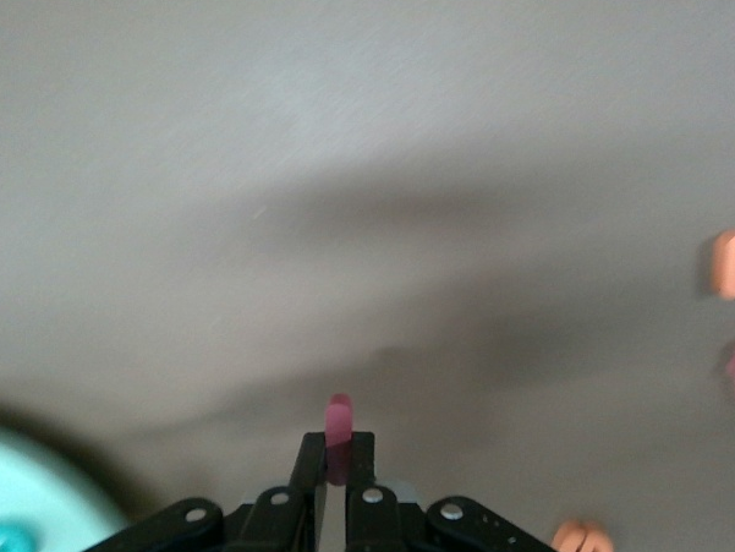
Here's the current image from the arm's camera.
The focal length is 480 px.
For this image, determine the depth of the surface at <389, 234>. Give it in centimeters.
19.2
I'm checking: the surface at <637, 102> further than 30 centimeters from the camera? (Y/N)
N
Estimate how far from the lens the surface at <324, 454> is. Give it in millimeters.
152
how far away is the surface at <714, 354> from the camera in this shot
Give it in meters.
0.200
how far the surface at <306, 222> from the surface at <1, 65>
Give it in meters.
0.129
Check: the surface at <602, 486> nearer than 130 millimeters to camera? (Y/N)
N
